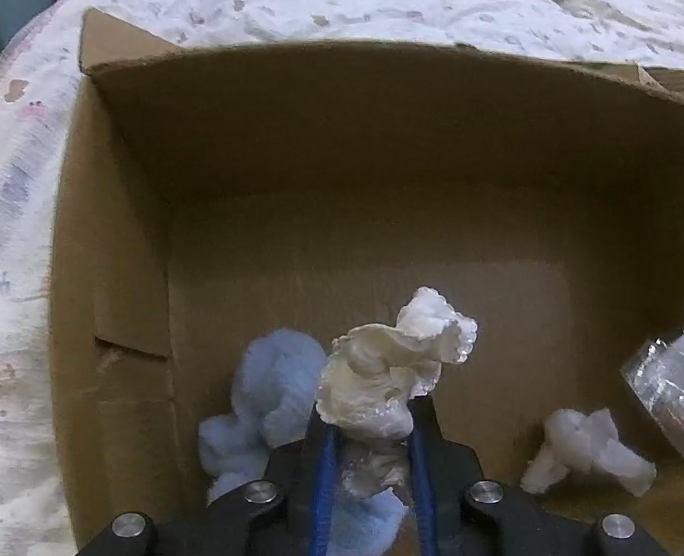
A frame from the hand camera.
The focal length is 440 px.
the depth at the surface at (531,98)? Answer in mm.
149
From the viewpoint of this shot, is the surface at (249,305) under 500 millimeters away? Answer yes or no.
Yes
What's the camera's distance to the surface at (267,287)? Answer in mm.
206
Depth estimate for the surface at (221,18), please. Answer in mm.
435
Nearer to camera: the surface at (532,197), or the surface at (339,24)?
surface at (532,197)
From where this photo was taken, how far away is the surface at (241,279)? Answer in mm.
205
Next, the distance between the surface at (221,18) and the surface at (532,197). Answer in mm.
414
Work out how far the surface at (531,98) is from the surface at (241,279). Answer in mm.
151
